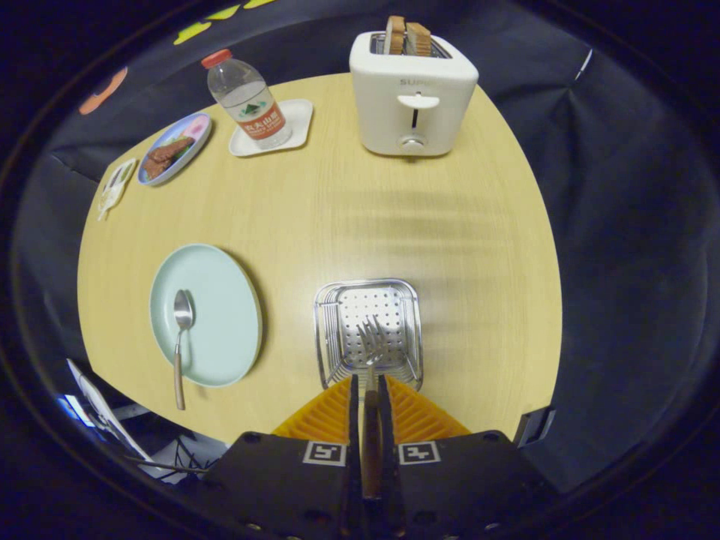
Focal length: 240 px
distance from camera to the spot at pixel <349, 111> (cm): 30.7
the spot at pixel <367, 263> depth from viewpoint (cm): 26.4
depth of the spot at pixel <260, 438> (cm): 6.1
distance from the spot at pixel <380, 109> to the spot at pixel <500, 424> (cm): 44.0
